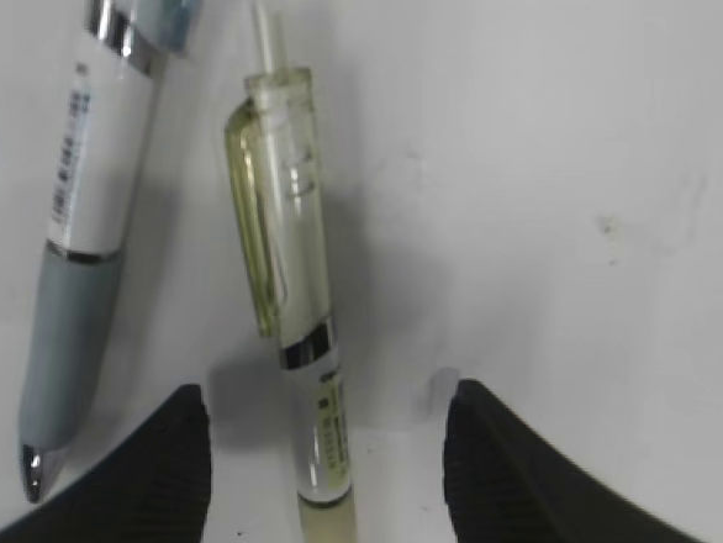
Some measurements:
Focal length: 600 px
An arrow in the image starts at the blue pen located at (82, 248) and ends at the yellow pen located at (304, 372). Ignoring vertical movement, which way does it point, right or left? right
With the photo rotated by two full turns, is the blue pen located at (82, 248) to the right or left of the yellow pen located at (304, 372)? left
